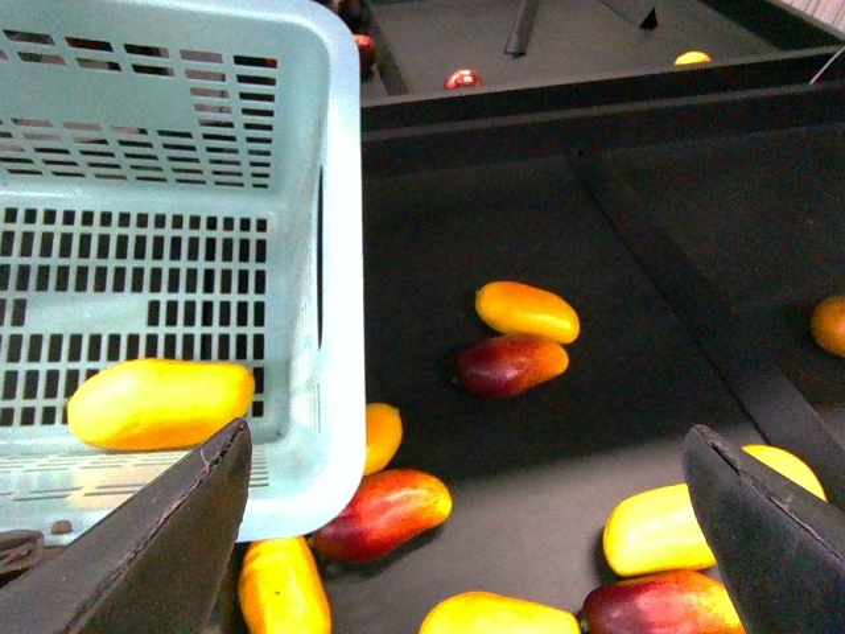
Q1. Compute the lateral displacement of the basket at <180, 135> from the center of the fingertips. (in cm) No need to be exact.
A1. 18 centimeters to the left, roughly.

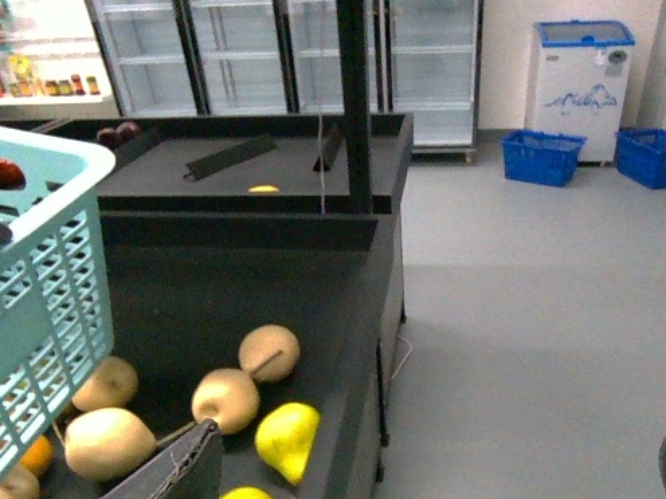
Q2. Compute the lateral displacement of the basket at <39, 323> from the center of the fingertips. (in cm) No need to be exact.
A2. 26 centimeters to the left, roughly.

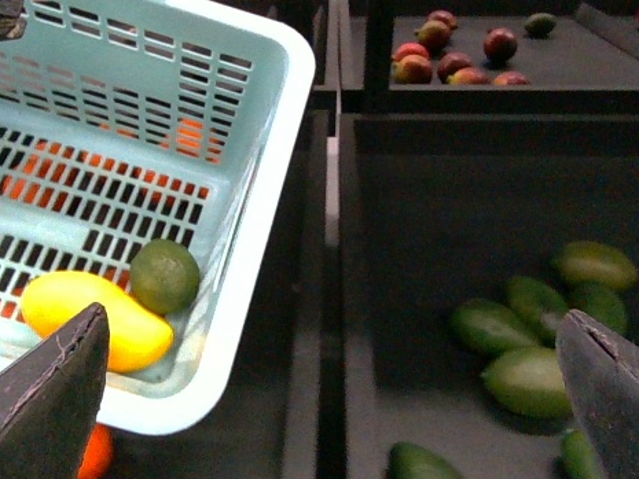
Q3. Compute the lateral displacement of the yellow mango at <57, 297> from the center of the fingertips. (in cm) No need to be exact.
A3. 19 centimeters to the left, roughly.

